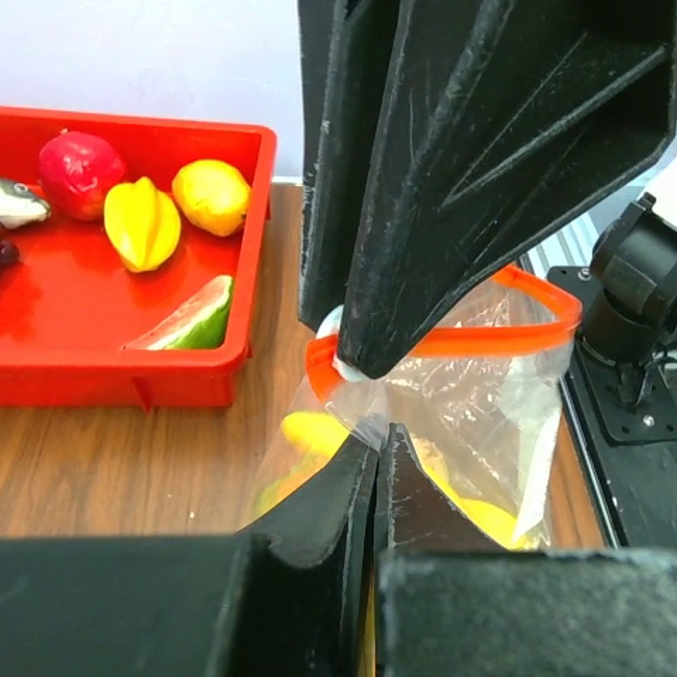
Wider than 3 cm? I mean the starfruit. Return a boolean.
True

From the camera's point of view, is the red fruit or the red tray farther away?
The red fruit

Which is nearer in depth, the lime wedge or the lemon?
The lime wedge

